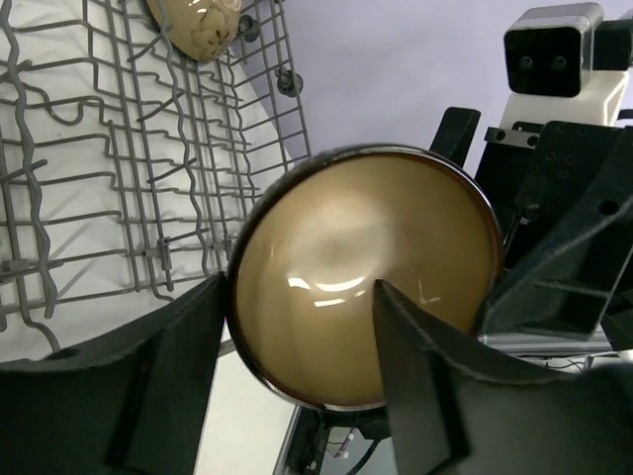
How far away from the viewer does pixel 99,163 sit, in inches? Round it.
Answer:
Around 13 in.
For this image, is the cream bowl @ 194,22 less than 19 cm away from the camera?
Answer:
no
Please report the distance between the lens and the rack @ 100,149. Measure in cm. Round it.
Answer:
Roughly 33 cm.
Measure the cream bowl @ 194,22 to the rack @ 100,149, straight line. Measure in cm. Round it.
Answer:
Best guess: 17 cm.
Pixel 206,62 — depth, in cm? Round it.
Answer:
44 cm.
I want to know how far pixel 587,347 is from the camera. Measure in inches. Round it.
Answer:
Pixel 587,347 sits about 27 in away.
